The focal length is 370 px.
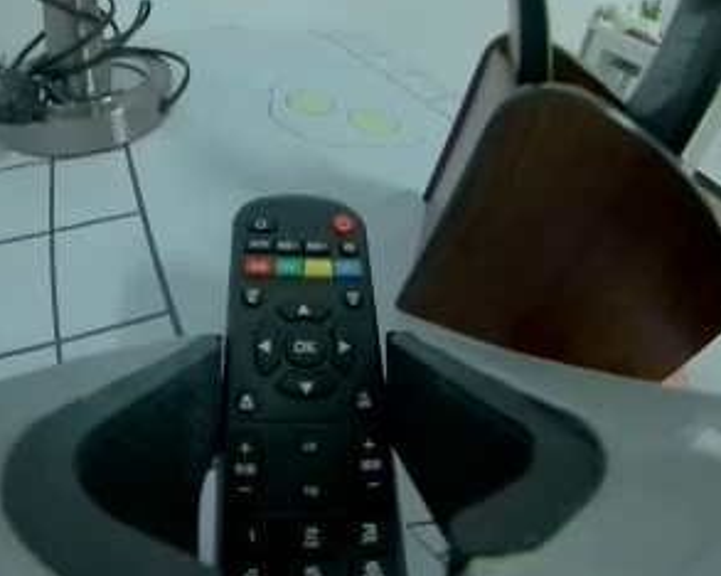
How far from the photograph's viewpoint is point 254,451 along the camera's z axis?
3.81 inches

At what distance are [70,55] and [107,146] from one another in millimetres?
76

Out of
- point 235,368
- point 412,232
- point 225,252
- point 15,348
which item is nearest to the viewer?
point 235,368

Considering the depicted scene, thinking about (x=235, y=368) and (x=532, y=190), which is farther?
(x=532, y=190)

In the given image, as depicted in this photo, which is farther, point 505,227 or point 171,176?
point 171,176

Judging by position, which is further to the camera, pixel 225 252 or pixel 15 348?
pixel 225 252

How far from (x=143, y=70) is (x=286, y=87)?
0.140 m

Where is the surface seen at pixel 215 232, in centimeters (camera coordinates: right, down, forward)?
(-8.1, -2.8, 19.8)

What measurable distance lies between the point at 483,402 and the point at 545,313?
0.120m

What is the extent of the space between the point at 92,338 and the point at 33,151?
0.155 meters

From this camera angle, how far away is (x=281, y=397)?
10.4 cm

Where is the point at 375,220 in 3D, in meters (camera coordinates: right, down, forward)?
(0.010, -0.043, 0.239)

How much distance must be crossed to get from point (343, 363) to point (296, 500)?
38 mm

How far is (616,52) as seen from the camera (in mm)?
875

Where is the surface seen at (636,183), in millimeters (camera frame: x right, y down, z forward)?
(103, -31, 121)

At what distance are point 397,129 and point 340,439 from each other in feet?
0.950

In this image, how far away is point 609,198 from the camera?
5.05 inches

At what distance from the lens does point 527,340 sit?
0.626 feet

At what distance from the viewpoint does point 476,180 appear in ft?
0.450

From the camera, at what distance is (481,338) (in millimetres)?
199

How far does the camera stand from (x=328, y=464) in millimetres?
99

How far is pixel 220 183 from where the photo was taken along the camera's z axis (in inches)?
8.73

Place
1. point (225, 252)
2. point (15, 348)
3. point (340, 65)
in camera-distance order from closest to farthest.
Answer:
1. point (15, 348)
2. point (225, 252)
3. point (340, 65)
